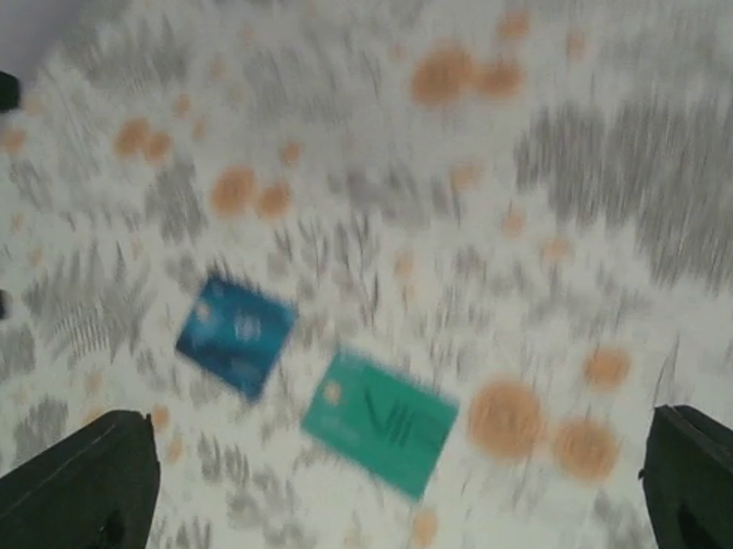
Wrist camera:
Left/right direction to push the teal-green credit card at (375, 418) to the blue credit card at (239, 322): left.
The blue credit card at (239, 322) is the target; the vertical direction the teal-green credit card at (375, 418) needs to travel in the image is up.
